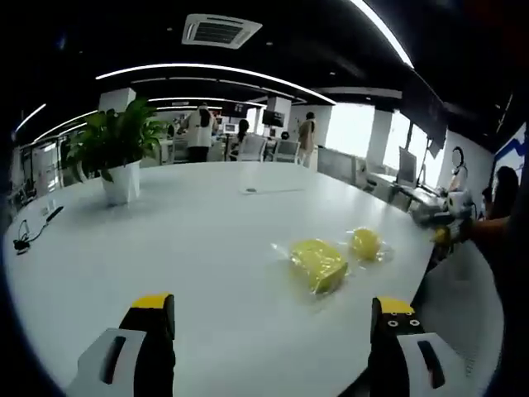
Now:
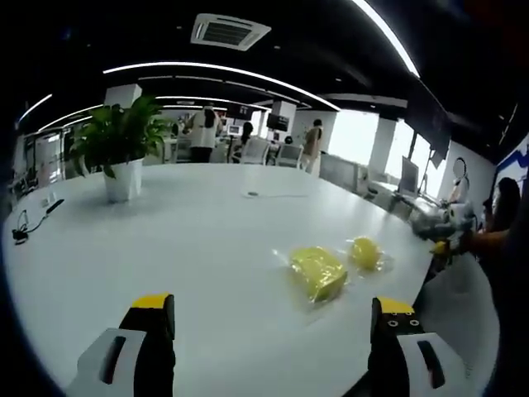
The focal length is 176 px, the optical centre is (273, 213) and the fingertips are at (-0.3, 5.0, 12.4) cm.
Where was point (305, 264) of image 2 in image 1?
[305, 256]
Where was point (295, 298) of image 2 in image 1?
[296, 290]
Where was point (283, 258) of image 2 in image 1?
[283, 251]
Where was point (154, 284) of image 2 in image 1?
[152, 284]
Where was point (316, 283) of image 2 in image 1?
[317, 274]
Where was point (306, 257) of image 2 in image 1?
[306, 249]
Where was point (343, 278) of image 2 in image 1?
[343, 269]
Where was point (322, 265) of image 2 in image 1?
[322, 257]
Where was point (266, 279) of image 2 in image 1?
[266, 274]
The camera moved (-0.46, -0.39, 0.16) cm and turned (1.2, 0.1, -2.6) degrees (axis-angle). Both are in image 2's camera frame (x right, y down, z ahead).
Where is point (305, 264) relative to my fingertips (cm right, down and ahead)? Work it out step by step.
In image 1: (305, 256)
Lens distortion: small
Without the rotation = (305, 256) rotated by (-1.2, -0.1, 2.6) degrees = (303, 261)
Disparity in y = 261 - 264 = -3 px, too small to triangulate
Depth ~ 27.5 cm
Right of the camera ~ 5.3 cm
Down from the camera ~ 8.2 cm
From the fingertips = (right, down, depth) - fingertips = (5.3, 8.2, 27.5) - (-0.3, 5.0, 12.4) = (5.6, 3.2, 15.1) cm
Would closing now pinch that exact spot? no
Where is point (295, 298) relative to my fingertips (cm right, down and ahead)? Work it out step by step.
In image 1: (296, 290)
Lens distortion: small
Without the rotation = (296, 290) rotated by (-1.2, -0.1, 2.6) degrees = (292, 295)
Disparity in x = 292 - 295 = -3 px, too small to triangulate
Depth ~ 25.2 cm
Right of the camera ~ 3.5 cm
Down from the camera ~ 13.3 cm
From the fingertips = (right, down, depth) - fingertips = (3.5, 13.3, 25.2) - (-0.3, 5.0, 12.4) = (3.8, 8.3, 12.8) cm
Would closing now pinch that exact spot? no
